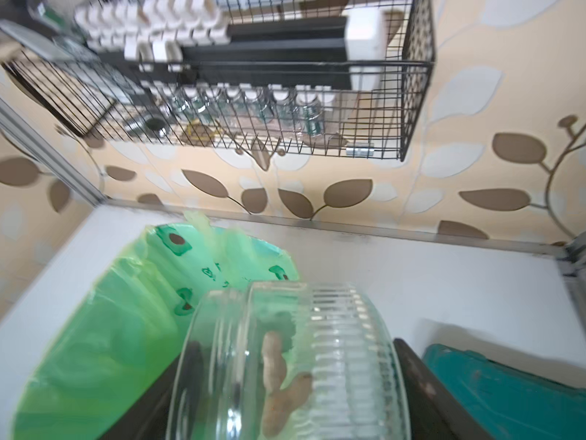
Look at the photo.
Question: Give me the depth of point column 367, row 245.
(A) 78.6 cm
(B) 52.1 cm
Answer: (B) 52.1 cm

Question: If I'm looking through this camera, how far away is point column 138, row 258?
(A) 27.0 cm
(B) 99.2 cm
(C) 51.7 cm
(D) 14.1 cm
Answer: (A) 27.0 cm

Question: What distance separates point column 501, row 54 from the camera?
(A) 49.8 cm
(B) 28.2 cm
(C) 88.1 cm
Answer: (B) 28.2 cm

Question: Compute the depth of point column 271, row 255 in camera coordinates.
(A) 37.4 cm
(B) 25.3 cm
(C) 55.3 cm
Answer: (B) 25.3 cm

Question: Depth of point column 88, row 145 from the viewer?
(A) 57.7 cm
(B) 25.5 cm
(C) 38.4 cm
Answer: (A) 57.7 cm

